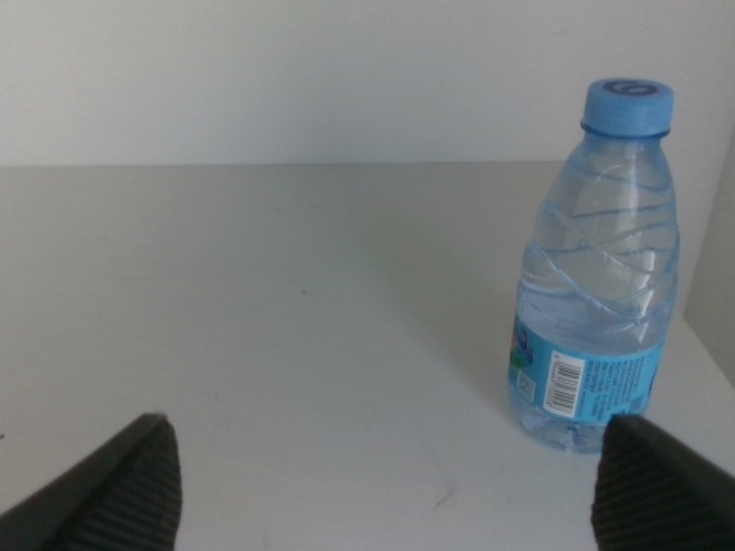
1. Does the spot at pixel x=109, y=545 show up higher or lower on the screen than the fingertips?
Lower
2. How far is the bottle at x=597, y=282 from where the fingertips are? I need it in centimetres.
18.1 centimetres
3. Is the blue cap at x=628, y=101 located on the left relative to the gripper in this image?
No
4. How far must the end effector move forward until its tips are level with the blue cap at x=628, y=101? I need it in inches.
6.0 inches
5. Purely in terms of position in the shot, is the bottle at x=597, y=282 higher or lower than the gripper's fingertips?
Higher
